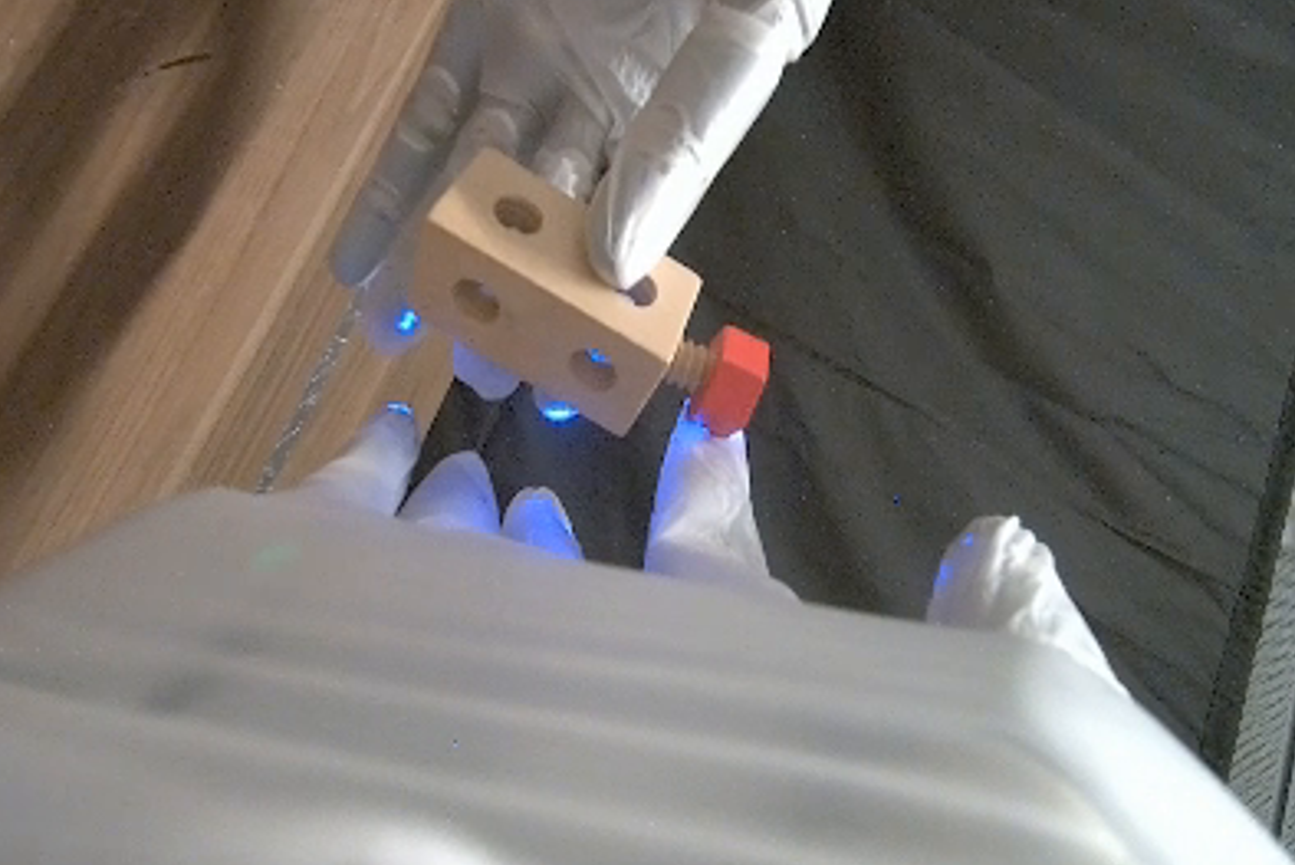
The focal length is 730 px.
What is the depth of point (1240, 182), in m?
0.82
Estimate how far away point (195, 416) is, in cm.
31.2
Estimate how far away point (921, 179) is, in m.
0.78
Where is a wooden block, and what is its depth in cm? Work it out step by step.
Position in the image: (586, 337)
Endpoints: (428, 216), (668, 364)
Apparent span = sqrt((668 - 428)**2 + (364 - 216)**2) = 282 px
Actual span ~ 6.5 cm
Distance from the camera = focal length * actual span / apparent span = 730 * 6.5 / 282 = 16.8 cm
